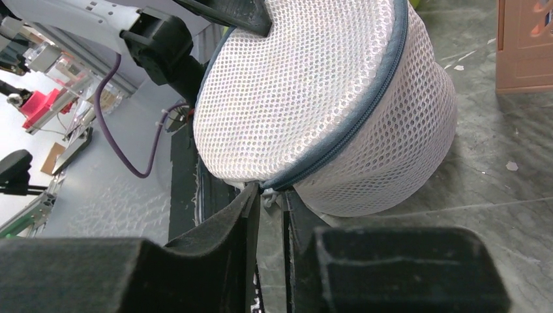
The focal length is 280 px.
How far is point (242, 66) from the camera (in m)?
0.198
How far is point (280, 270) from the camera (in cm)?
25.5
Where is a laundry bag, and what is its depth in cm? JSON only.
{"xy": [325, 115], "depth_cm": 13.3}
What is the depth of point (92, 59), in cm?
67.5
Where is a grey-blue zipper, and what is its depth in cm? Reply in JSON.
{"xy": [279, 184], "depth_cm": 13.7}
